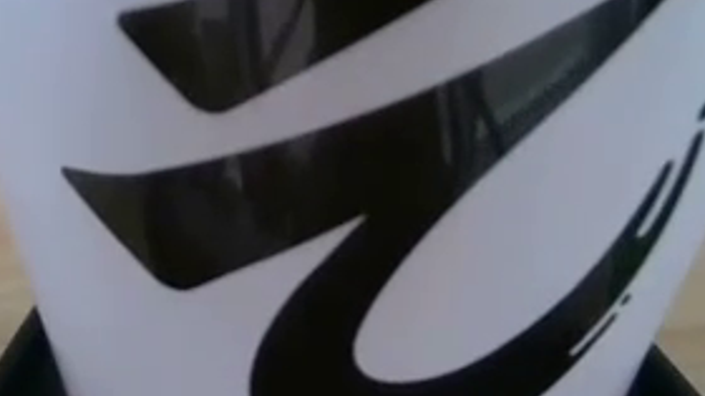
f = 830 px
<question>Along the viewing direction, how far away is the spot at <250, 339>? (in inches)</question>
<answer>2.4 inches</answer>
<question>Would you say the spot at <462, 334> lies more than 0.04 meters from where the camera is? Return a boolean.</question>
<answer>true</answer>
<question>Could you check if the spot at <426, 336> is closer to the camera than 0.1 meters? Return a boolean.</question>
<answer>true</answer>
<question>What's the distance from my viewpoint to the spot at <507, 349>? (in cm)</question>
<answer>6.5 centimeters</answer>
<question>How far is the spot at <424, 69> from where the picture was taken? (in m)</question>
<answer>0.052 meters</answer>
